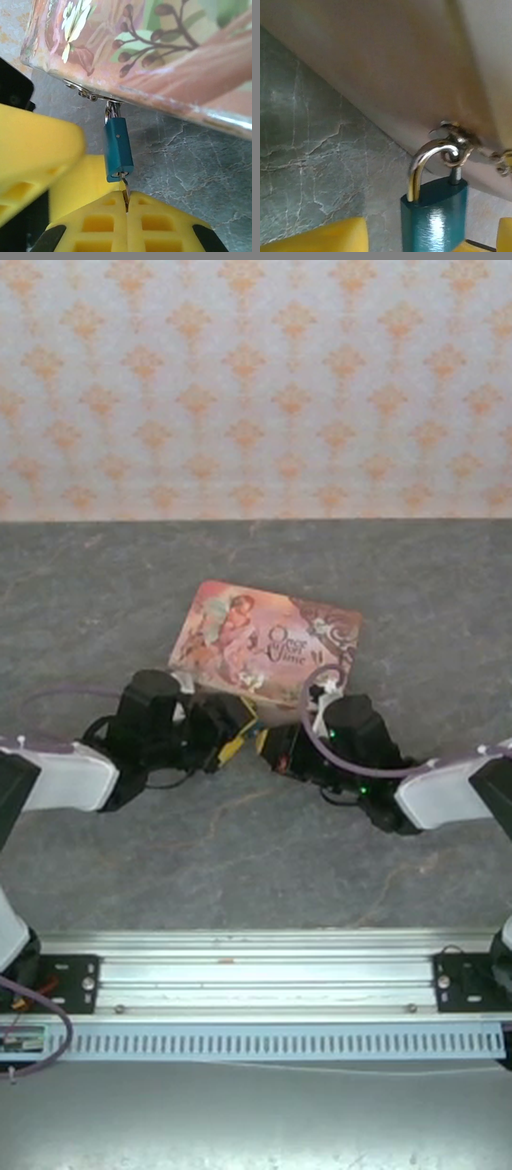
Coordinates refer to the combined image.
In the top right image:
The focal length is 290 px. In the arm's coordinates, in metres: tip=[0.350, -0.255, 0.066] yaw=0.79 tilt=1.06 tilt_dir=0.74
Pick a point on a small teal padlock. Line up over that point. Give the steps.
Small teal padlock: pixel (433, 219)
Where the gripper would land: (423, 227)
Offset right in the image ≈ 0.001 m
Offset up in the image ≈ 0.003 m
Image right, in the arm's axes = (cos(yaw), sin(yaw)) = (cos(0.79), sin(0.79)) = (0.704, 0.710)
Image up, in the arm's axes = (-sin(yaw), cos(yaw)) = (-0.710, 0.704)
Move = offset right × image right + offset up × image up = 0.001 × (0.704, 0.710) + 0.003 × (-0.710, 0.704) = (-0.001, 0.003) m
Target = tip + move = (0.350, -0.255) + (-0.001, 0.003) = (0.349, -0.252) m
Length of the move = √((-0.001)² + 0.003²) = 0.003 m
Lined up already (within 0.02 m)? 0.003 < 0.02, so yes
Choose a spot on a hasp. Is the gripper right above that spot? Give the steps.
Hasp: pixel (454, 141)
Where the gripper would land: (423, 227)
Offset right in the image ≈ 0.011 m
Offset up in the image ≈ 0.029 m
Image right, in the arm's axes = (cos(yaw), sin(yaw)) = (cos(0.79), sin(0.79)) = (0.704, 0.710)
Image up, in the arm's axes = (-sin(yaw), cos(yaw)) = (-0.710, 0.704)
Move = offset right × image right + offset up × image up = 0.011 × (0.704, 0.710) + 0.029 × (-0.710, 0.704) = (-0.013, 0.028) m
Target = tip + move = (0.350, -0.255) + (-0.013, 0.028) = (0.337, -0.227) m
Length of the move = √((-0.013)² + 0.028²) = 0.031 m
Lined up (within 0.02 m)? 0.031 ≥ 0.02, so no
